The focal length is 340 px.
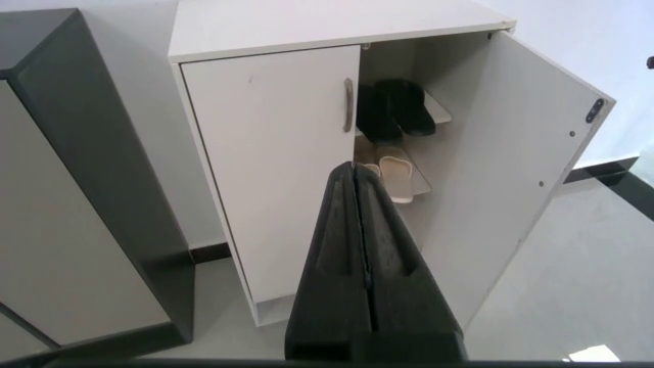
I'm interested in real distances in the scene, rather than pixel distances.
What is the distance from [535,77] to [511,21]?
9.6cm

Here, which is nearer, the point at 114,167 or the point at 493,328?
the point at 114,167

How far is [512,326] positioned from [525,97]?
2.573 feet

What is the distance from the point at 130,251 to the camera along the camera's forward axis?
0.673 metres

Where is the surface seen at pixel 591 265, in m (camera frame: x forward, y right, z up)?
(1.178, 0.931, -0.268)

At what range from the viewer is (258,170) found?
60.2 centimetres

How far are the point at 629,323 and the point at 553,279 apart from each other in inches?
9.00

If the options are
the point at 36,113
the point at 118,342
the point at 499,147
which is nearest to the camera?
the point at 36,113

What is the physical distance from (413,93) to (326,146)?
0.275m

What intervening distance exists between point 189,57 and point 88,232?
1.249 feet

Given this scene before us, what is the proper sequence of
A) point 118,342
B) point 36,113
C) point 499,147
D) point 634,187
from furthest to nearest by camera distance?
point 634,187 → point 118,342 → point 499,147 → point 36,113

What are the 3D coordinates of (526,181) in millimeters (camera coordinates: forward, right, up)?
(585, 350, 12)

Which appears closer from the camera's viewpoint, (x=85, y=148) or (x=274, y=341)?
(x=85, y=148)

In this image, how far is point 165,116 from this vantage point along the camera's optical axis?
2.641ft

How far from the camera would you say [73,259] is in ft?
2.095

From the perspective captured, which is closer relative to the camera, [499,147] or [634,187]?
[499,147]

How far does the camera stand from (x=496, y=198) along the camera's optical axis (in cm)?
66.4

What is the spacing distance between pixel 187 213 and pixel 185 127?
1.000ft

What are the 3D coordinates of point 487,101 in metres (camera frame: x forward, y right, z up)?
(0.626, 0.303, 0.160)

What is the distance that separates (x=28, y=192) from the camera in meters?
0.523

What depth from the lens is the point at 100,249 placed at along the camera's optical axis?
63.9cm

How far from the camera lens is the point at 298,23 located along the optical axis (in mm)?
534

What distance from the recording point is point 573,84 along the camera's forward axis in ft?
1.551
